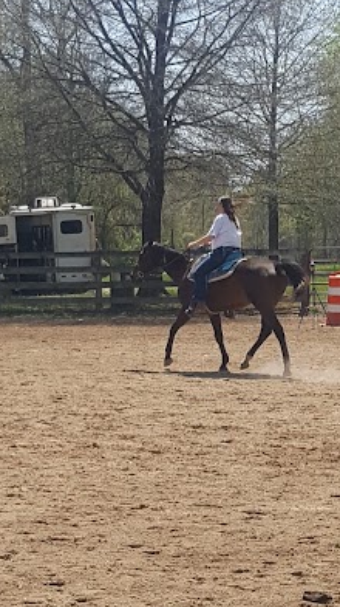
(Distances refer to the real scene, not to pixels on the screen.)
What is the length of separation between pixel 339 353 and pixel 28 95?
14.0 meters

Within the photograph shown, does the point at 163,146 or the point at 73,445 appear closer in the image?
the point at 73,445

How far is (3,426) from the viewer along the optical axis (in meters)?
11.8

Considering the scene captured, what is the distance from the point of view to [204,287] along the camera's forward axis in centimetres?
1634

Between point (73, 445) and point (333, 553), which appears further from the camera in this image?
point (73, 445)

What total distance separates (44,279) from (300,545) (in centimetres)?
2742

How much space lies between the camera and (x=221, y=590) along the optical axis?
638cm

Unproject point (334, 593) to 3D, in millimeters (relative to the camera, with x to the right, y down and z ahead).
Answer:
(759, 1337, 6287)

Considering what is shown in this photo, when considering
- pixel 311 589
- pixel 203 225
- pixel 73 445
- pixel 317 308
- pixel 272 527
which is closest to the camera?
pixel 311 589

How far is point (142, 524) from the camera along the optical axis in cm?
785

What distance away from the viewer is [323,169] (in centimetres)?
3213

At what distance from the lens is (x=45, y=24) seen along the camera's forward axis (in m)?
30.7

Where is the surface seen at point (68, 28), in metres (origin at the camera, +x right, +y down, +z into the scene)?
(-2.27, -6.15, 30.60)

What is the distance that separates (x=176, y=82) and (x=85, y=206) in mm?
7961

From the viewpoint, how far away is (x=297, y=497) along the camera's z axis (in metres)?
8.55

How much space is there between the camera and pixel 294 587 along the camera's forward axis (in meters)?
6.41

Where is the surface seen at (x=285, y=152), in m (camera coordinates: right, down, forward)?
(2.67, -3.50, 31.68)

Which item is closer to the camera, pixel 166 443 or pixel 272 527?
pixel 272 527

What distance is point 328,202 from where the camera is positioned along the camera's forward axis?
109 ft

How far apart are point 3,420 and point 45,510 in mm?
3958

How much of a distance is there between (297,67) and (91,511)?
83.4ft

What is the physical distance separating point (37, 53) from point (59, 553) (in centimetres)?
2453

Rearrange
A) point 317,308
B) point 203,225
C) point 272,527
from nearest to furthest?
point 272,527, point 317,308, point 203,225
